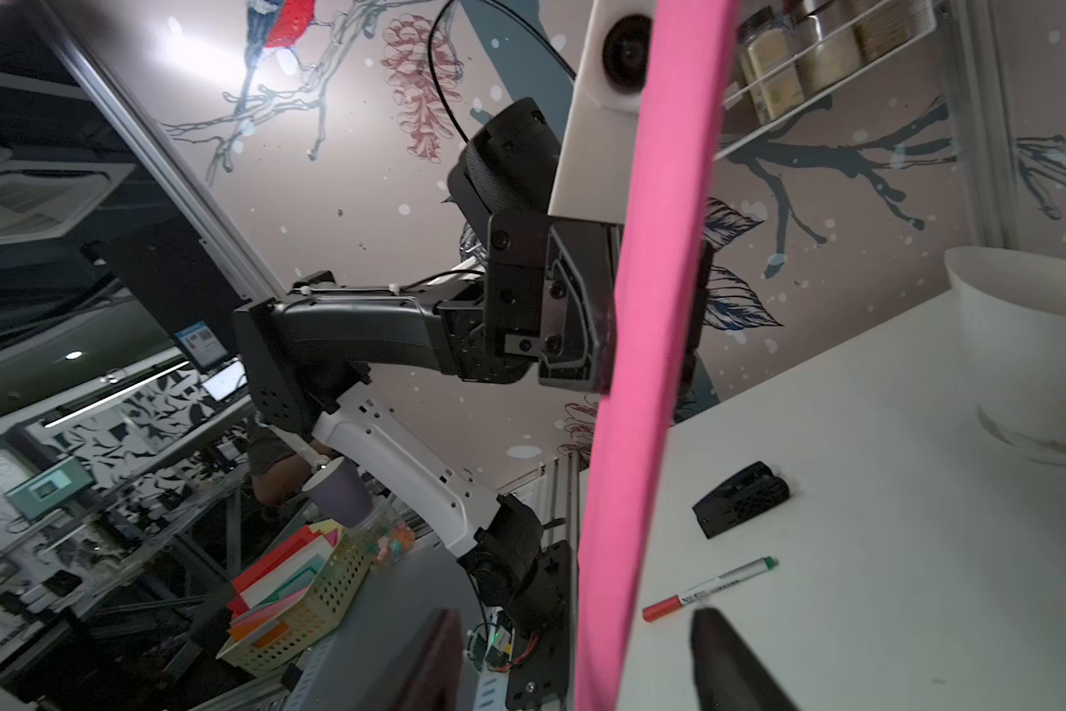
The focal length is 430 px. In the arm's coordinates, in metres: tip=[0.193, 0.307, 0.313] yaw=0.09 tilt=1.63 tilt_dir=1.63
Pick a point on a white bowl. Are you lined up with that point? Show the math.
White bowl: at (1052, 375)
Spot straight below the gripper: (579, 636)
Error right in the image ≈ 0.311 m
Error up in the image ≈ 0.238 m
Image right, in the arm's axes = (cos(yaw), sin(yaw)) = (cos(0.09), sin(0.09)) = (0.996, 0.090)
Image up, in the arm's axes = (-sin(yaw), cos(yaw)) = (-0.090, 0.996)
Move = error right × image right + error up × image up = 0.311 × (0.996, 0.090) + 0.238 × (-0.090, 0.996) = (0.288, 0.265) m
Goal = tip + move = (0.193, 0.307) + (0.288, 0.265) = (0.481, 0.572) m
Distance to move = √(0.288² + 0.265²) = 0.391 m
Lined up (within 0.02 m)? 0.391 ≥ 0.02, so no
